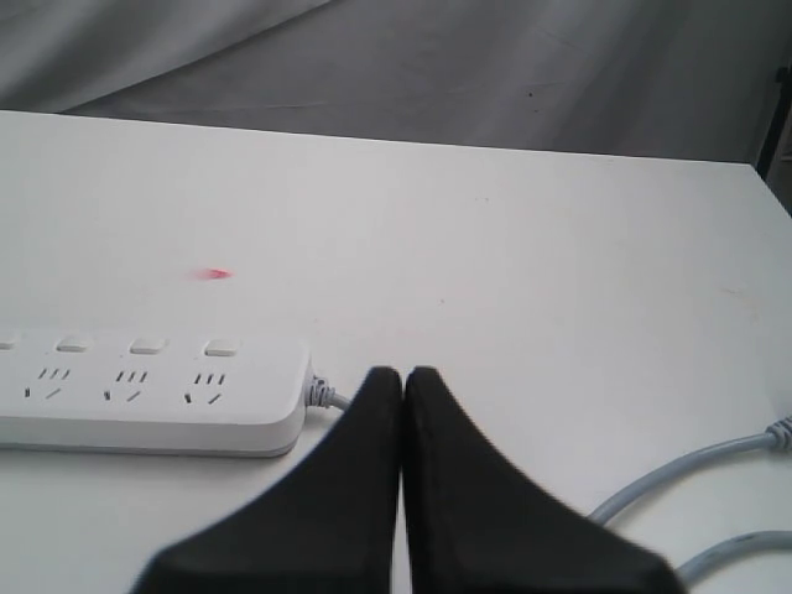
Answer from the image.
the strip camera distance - 31.9 cm.
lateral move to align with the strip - Left: 12.7 cm.
